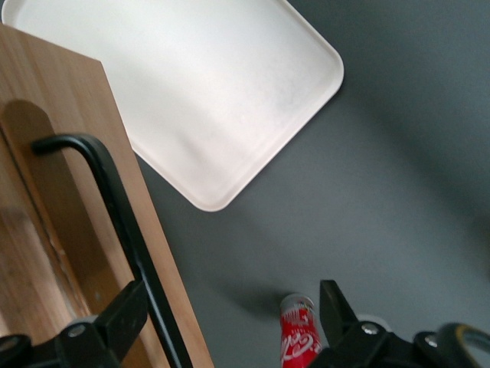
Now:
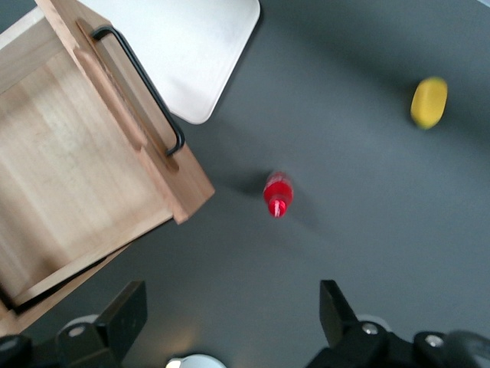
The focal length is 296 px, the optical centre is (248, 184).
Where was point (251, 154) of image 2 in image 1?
[270, 265]
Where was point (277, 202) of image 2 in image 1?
out of view
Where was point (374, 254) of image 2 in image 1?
out of view
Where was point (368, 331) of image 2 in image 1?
on the gripper
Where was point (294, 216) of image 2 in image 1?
hidden
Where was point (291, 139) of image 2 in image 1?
[330, 260]
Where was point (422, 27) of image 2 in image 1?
out of view
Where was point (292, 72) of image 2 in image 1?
[360, 176]
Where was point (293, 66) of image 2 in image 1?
[363, 168]
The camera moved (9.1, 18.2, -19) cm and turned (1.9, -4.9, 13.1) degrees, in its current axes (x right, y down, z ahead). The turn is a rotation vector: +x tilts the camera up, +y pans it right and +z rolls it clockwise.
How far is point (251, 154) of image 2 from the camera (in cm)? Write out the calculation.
Match in image 1: (270, 265)
Lens distortion: small
Corrected for the turn = (270, 265) rotated by (-1.9, 4.9, -13.1) degrees = (315, 266)
Parallax in y = 266 − 154 = 112 px
Pixels from centre = 266 − 184 = 82 px
Depth = (focal length × move down − pixels from centre × move ahead) / parallax = (296 × 18.2 − 82 × (-19)) / 112 = (5387.2 − (-1558)) / 112 = 6945.2 / 112 = 62.0 cm
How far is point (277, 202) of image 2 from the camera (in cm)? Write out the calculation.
Match in image 1: out of view, so can't triangulate
Depth ≈ 44.2 cm
